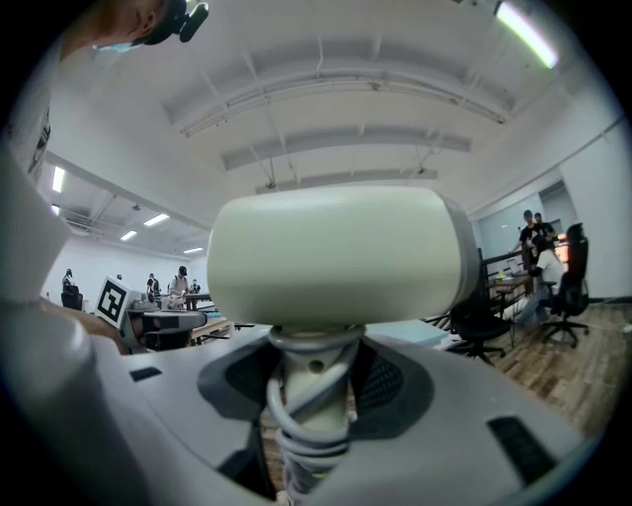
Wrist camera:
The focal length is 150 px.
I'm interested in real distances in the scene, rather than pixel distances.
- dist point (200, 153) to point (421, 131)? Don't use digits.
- four hundred fifty-five centimetres
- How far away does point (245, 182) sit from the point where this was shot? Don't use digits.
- three hundred fifty-three centimetres
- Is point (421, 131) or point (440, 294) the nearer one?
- point (440, 294)
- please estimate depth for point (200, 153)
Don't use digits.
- two hundred twenty centimetres
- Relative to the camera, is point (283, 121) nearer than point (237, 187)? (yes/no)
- yes
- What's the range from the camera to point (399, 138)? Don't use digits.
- two hundred forty centimetres
